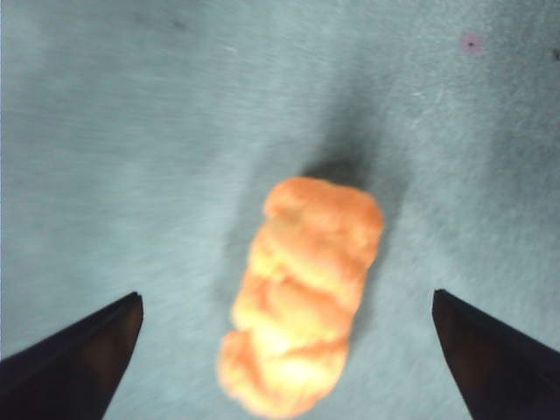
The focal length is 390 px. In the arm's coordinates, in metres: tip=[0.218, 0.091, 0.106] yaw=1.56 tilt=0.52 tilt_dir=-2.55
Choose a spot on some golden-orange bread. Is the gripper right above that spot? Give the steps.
Golden-orange bread: pixel (313, 248)
Spot straight below the gripper: (315, 288)
Offset right in the image ≈ 0.000 m
Offset up in the image ≈ 0.015 m
Image right, in the arm's axes = (cos(yaw), sin(yaw)) = (cos(1.56), sin(1.56)) = (0.011, 1.000)
Image up, in the arm's axes = (-sin(yaw), cos(yaw)) = (-1.000, 0.011)
Move = offset right * image right + offset up * image up = 0.000 * (0.011, 1.000) + 0.015 * (-1.000, 0.011) = (-0.015, 0.000) m
Goal = tip + move = (0.218, 0.091) + (-0.015, 0.000) = (0.203, 0.091) m
Distance to move = sqrt((-0.015)^2 + 0.000^2) = 0.015 m
Lined up (within 0.02 m)? 0.015 < 0.02, so yes
